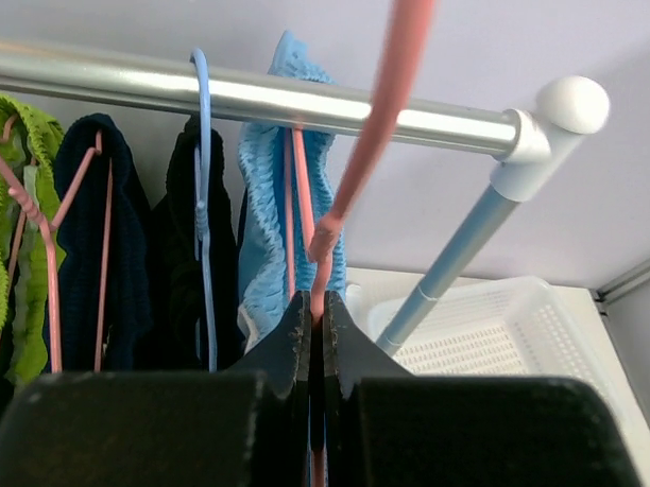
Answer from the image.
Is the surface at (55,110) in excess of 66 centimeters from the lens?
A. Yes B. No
B
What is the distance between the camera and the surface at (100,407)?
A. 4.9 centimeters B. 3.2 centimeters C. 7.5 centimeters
B
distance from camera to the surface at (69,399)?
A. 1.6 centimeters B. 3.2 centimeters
B
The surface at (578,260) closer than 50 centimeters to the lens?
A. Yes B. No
B
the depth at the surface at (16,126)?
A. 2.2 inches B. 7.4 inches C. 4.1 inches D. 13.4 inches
D
